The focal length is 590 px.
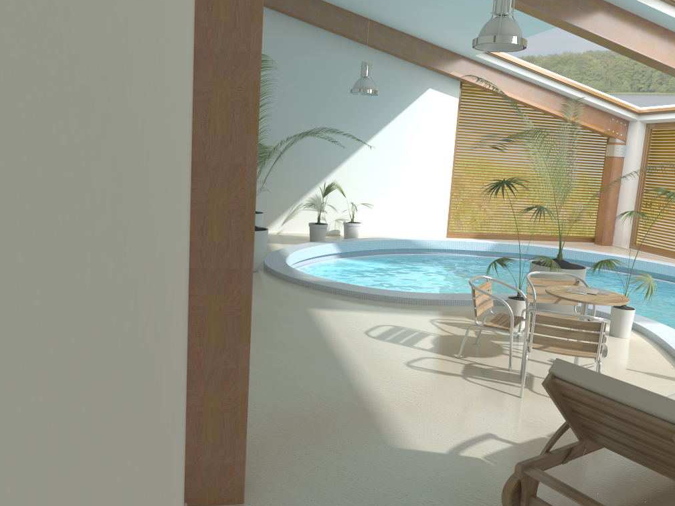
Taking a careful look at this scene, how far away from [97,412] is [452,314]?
696 centimetres

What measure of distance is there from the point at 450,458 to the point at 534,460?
735 millimetres

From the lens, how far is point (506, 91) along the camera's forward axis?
13.5 metres

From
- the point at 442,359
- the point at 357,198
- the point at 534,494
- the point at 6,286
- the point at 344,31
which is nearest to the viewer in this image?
the point at 6,286

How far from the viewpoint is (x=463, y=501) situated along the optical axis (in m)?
3.21

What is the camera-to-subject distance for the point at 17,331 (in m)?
0.22

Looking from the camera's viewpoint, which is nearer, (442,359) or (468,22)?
(442,359)

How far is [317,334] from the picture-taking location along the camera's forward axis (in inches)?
237

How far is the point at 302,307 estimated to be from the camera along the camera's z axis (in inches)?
278

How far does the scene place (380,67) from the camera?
13.2 meters

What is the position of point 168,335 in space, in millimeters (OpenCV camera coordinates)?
(-344, 168, 1205)

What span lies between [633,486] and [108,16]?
3910mm

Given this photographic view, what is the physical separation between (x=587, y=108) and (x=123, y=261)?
15.2m

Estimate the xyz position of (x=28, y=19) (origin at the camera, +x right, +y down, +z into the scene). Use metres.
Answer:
(-0.12, -0.09, 0.22)

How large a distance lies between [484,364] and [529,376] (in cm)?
42

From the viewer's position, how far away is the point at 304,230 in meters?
13.4

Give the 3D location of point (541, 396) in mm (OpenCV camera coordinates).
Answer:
(1637, 1149, 4765)

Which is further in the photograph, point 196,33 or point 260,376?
point 260,376

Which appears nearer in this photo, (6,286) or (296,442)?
(6,286)

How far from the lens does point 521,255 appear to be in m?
13.5

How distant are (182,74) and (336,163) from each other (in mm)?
11879

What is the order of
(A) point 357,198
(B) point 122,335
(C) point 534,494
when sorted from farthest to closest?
(A) point 357,198 → (C) point 534,494 → (B) point 122,335

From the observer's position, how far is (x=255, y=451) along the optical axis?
11.8 ft
